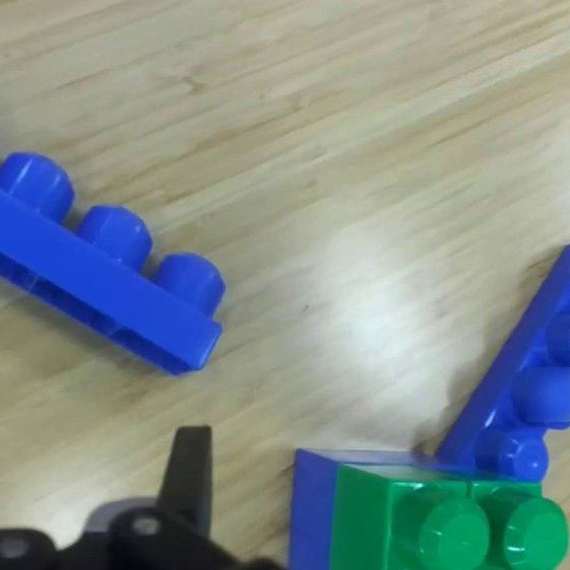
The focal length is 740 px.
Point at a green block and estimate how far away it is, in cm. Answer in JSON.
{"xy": [444, 540], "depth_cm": 23.2}
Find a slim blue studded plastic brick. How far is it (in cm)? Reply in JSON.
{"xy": [525, 401], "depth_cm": 32.6}
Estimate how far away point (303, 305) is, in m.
0.32
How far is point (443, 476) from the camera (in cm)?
26.8
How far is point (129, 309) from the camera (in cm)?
24.8
